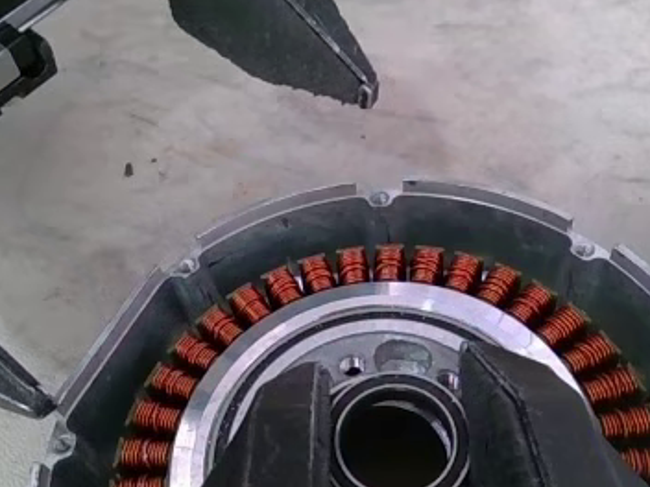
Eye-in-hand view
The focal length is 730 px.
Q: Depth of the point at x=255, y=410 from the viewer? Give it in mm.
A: The point at x=255, y=410 sits about 80 mm away.
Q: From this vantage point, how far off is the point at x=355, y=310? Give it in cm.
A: I'd say 11.1 cm.
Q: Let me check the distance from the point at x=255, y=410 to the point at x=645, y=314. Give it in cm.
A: That's roughly 6.1 cm.
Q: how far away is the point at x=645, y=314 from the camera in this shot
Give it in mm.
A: Roughly 105 mm.
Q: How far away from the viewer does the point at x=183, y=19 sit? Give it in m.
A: Depth: 0.152 m.
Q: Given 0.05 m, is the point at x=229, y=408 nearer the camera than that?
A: No
